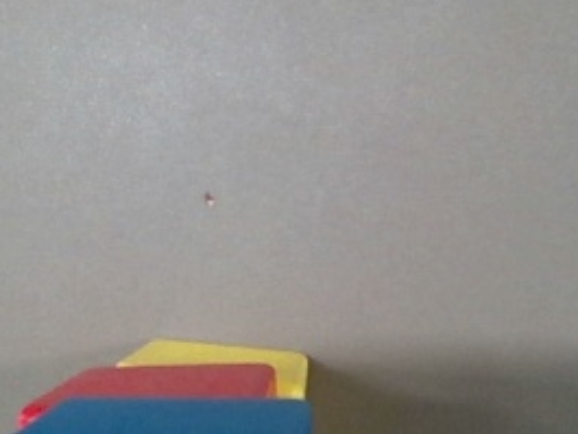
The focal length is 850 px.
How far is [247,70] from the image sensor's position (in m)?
0.263

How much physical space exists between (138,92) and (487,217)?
0.115 meters

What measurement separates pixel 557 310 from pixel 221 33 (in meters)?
0.133

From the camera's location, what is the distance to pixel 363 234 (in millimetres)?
261

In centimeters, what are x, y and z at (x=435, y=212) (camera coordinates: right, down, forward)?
(4.4, -0.2, 26.0)

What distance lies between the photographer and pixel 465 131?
0.852 ft

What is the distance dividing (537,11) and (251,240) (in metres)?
0.111

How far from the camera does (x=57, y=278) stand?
267 millimetres

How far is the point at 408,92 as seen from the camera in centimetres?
26.0

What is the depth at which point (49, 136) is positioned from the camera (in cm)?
26.7

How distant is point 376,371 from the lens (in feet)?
0.857

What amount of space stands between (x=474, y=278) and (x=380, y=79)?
6.7cm

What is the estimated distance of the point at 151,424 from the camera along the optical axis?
0.466ft

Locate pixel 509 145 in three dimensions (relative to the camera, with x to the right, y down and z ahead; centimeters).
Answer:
(6.6, -2.2, 25.9)

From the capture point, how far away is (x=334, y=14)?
262 millimetres

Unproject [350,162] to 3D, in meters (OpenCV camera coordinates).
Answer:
(0.018, -0.017, 0.262)

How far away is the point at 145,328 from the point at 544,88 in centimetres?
14.3
